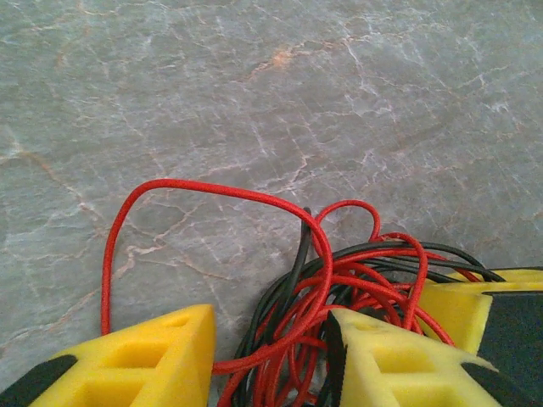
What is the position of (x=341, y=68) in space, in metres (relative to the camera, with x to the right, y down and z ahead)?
(0.052, -0.095, 0.233)

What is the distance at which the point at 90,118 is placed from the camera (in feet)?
0.521

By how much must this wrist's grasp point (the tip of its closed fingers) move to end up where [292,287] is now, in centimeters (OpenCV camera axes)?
(0.9, 0.0, 4.5)

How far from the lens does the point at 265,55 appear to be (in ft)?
0.696

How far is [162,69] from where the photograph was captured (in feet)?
0.598

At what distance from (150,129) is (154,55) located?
0.047 metres

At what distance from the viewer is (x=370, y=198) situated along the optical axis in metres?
0.201

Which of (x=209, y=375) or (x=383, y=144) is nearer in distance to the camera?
(x=209, y=375)

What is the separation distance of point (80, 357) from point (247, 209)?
11.1 cm

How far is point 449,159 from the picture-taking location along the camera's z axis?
0.240 meters

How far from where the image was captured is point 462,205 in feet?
0.747

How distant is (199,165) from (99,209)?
0.168 feet

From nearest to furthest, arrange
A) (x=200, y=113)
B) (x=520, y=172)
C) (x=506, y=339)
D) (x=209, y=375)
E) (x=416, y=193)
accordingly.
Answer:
(x=209, y=375)
(x=506, y=339)
(x=200, y=113)
(x=416, y=193)
(x=520, y=172)

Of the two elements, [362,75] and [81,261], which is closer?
[81,261]

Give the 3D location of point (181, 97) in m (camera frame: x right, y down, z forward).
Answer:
(-0.046, -0.058, 0.180)

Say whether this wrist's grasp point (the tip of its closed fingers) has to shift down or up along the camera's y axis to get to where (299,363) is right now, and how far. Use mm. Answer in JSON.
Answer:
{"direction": "down", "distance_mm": 35}

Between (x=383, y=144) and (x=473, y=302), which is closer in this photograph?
(x=473, y=302)

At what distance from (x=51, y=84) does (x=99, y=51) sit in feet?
0.102

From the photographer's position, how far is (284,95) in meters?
0.206

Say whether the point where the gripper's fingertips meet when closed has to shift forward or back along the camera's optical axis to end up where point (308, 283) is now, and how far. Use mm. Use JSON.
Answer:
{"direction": "forward", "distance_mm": 51}

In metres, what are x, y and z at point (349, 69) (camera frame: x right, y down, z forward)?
(0.059, -0.095, 0.235)

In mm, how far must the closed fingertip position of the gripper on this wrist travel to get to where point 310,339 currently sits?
58

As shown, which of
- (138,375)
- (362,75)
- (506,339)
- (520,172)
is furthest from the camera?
(520,172)

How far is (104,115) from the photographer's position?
162 millimetres

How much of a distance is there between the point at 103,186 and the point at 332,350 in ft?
0.395

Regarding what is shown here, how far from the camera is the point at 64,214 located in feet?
0.462

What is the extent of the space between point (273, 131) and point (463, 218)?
0.466 feet
